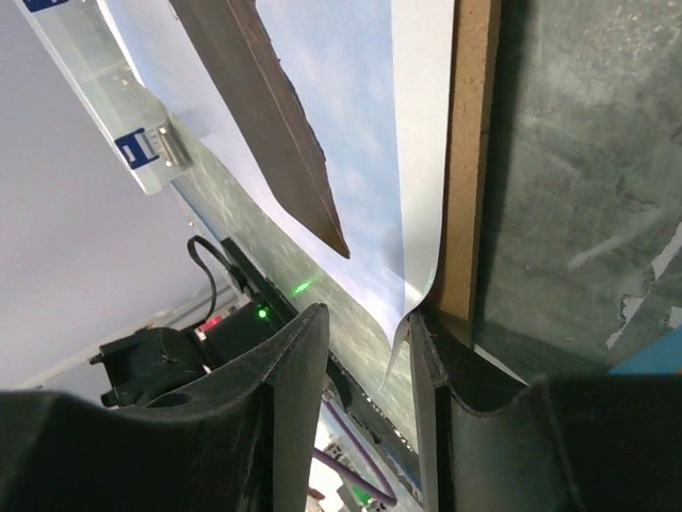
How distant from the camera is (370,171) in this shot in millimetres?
119

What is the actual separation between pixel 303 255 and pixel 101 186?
42.2cm

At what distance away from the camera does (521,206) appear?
88mm

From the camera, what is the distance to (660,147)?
0.058 metres

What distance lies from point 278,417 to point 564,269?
62 millimetres

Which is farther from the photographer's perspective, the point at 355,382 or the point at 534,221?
the point at 355,382

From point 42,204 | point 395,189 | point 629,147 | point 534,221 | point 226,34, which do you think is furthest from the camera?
point 42,204

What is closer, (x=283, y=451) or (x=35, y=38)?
(x=283, y=451)

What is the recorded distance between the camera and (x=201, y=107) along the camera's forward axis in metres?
0.234

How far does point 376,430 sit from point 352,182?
28.0 cm

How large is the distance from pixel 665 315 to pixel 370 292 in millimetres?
110

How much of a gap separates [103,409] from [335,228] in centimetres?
12.7

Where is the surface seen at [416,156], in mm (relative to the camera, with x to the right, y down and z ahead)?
(16, -21, 97)

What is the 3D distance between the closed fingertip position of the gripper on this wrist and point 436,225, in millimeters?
53

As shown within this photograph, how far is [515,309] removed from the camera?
11.1cm

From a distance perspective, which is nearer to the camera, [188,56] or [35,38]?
[188,56]

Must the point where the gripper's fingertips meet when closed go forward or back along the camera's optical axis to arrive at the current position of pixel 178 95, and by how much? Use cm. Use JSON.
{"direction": "forward", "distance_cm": 11.6}

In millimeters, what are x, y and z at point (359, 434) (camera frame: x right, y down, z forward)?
(19, 172, 447)

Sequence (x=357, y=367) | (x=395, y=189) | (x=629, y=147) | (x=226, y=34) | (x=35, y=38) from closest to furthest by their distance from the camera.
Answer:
(x=629, y=147)
(x=395, y=189)
(x=226, y=34)
(x=357, y=367)
(x=35, y=38)

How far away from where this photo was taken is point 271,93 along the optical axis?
0.149 meters

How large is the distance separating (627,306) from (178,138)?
1.259ft

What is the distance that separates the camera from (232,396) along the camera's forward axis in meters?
0.075

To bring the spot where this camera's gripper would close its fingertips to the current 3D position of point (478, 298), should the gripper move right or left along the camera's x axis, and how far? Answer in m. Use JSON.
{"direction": "right", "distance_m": 0.028}

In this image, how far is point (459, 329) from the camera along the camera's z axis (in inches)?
5.11

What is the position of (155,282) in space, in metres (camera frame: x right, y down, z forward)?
(-0.274, 0.039, 0.717)

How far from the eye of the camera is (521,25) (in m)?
0.067

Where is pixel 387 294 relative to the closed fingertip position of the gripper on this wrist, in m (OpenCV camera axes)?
(0.007, -0.005, 0.009)
